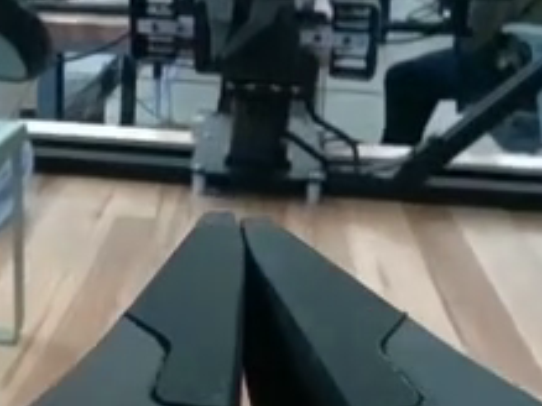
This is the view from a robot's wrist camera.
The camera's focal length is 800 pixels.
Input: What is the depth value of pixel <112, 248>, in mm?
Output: 683
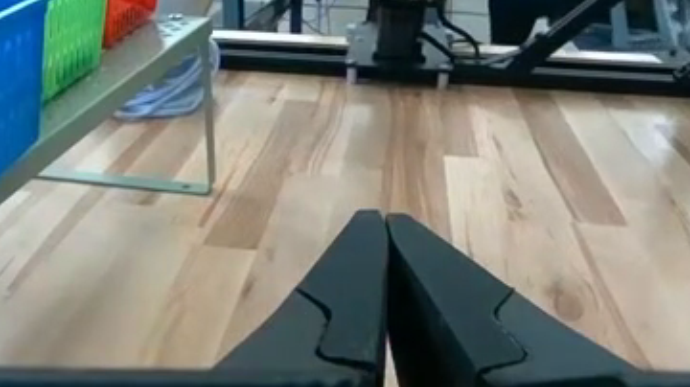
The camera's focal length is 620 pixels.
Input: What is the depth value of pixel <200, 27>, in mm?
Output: 469
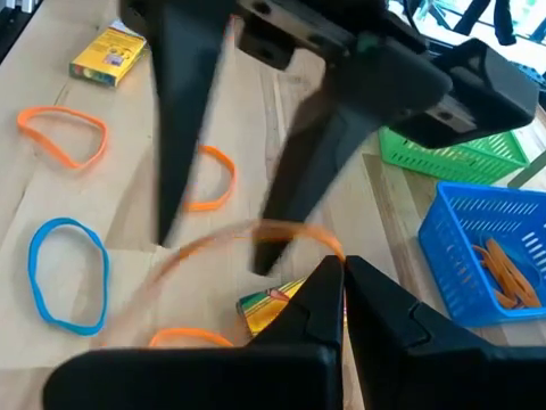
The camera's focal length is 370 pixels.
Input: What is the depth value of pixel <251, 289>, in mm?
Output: 250
